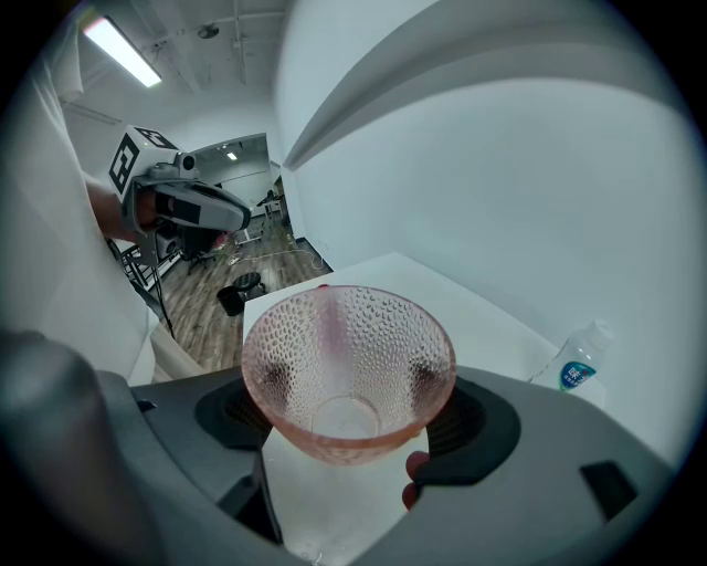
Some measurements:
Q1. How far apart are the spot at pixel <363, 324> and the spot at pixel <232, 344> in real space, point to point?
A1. 171.3 centimetres.

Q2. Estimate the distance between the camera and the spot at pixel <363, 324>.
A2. 11.1 centimetres.

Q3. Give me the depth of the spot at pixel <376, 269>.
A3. 59.5 centimetres.

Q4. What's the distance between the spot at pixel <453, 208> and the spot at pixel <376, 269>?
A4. 32.2 centimetres.

